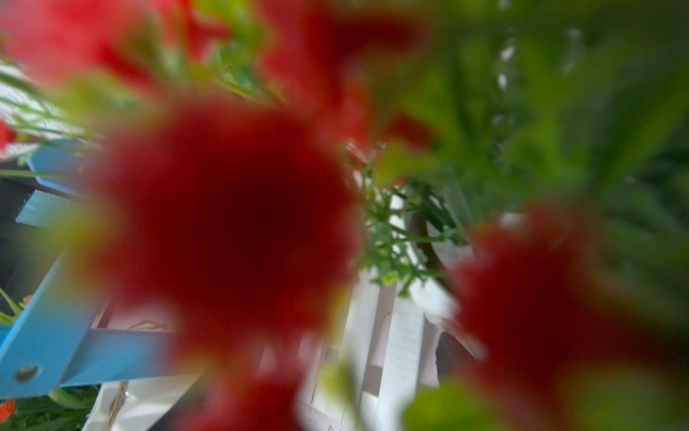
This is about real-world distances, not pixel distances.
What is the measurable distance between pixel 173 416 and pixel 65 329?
8.4 cm

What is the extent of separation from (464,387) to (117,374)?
156 mm

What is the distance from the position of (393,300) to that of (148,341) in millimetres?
139

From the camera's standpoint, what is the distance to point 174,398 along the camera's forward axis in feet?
0.68

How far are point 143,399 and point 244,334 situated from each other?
0.608 ft

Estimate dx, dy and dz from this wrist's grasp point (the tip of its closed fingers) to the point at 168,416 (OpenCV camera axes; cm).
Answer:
(-4.3, -0.3, -3.6)

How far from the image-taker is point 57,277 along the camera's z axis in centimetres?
10.0

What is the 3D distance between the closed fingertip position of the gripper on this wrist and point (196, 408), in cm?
5.0

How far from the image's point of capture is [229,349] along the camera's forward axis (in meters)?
0.08

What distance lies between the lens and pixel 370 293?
163 mm

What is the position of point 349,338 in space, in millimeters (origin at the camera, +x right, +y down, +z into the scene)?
(6, 78, 159)

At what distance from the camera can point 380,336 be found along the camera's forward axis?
149 millimetres

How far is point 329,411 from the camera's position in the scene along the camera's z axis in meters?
0.15

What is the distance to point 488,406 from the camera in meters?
0.07

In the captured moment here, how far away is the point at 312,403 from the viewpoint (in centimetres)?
15.7

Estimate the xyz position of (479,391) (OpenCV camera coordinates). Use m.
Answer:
(0.041, 0.050, 0.071)

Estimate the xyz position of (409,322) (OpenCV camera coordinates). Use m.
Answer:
(0.041, 0.062, 0.144)

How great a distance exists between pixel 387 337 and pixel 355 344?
22 mm

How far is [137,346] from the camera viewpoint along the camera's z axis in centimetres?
12.4
